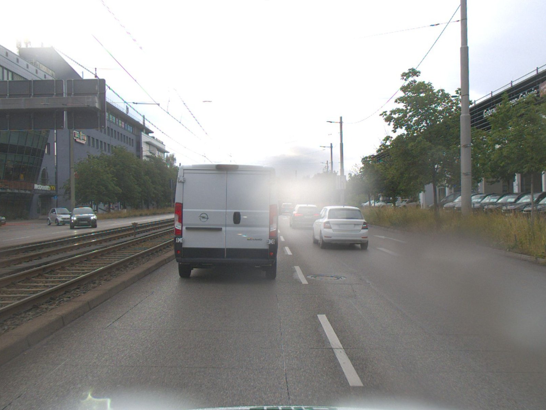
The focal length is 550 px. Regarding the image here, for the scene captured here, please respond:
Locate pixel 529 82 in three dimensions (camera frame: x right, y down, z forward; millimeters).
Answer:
(26286, -12018, 56907)

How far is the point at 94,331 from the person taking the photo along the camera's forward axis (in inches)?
259

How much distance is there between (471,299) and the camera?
9404 mm

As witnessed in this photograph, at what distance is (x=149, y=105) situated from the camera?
24394 mm

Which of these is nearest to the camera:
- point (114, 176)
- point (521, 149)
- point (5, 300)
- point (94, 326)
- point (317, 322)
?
point (94, 326)

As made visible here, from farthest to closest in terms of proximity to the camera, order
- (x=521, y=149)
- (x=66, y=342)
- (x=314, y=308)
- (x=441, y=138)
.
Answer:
(x=441, y=138) > (x=521, y=149) > (x=314, y=308) > (x=66, y=342)

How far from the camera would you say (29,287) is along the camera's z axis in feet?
34.6

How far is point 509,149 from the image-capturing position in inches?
724

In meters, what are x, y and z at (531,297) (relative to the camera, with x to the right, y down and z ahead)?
(4.43, 1.51, 9.54)

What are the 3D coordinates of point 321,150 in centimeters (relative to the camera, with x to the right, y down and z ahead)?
(590, -632, 6693)

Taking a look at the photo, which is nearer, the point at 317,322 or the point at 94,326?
the point at 94,326

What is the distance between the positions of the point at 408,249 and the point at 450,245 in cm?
407

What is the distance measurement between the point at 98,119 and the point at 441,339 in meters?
28.7

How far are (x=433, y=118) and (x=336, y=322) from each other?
75.3ft

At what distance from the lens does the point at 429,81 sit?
93.8 ft

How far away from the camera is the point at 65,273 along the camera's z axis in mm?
12520

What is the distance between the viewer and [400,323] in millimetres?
7308

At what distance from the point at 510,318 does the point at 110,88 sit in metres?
22.5

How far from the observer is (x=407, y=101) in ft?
93.0

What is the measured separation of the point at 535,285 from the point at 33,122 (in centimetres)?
2875

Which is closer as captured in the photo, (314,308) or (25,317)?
(25,317)

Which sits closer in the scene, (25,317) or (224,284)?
(25,317)

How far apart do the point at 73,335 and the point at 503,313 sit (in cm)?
592
